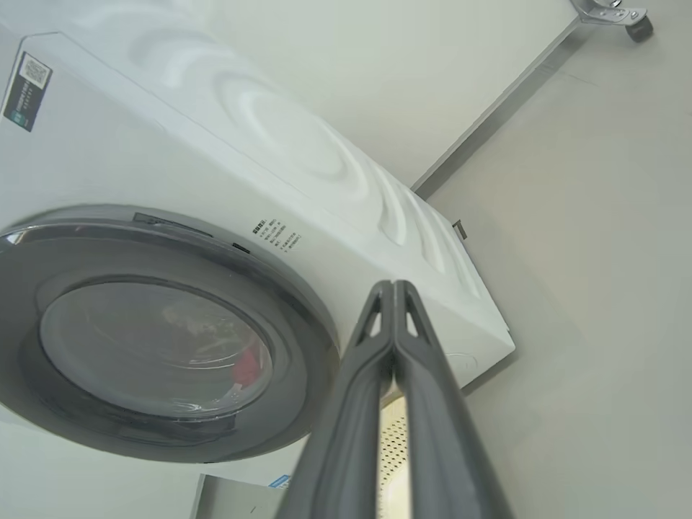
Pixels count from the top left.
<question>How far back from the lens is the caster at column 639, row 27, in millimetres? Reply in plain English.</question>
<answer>The range from the camera to the caster at column 639, row 27 is 666 millimetres.</answer>
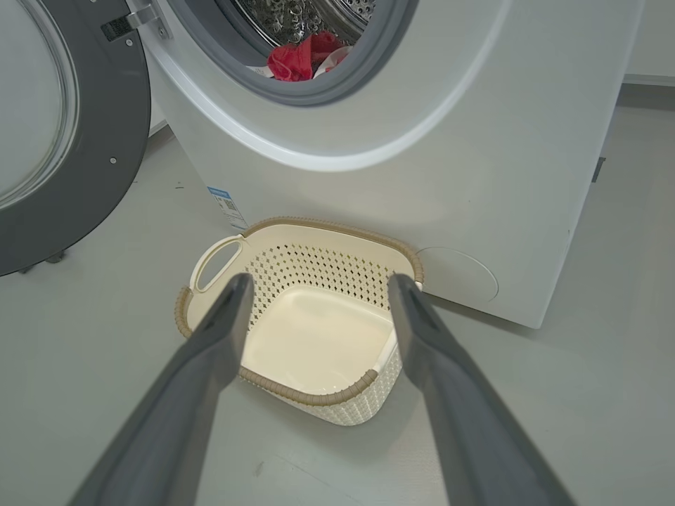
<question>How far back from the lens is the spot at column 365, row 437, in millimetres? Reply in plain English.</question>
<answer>The range from the camera to the spot at column 365, row 437 is 405 millimetres.</answer>
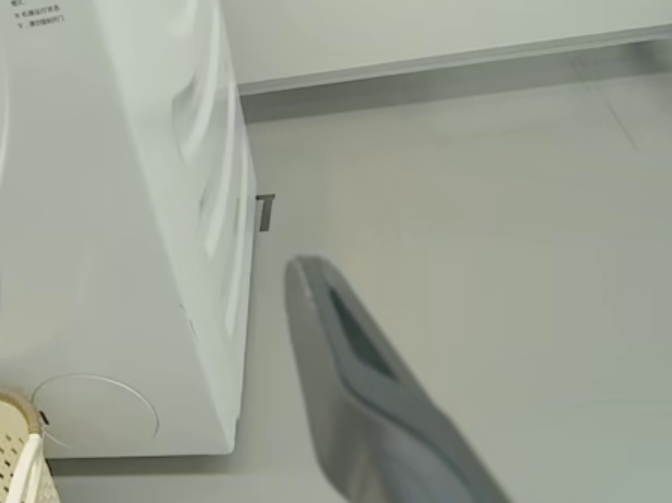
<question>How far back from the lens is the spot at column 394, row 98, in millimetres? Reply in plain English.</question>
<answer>The range from the camera to the spot at column 394, row 98 is 1174 millimetres.</answer>
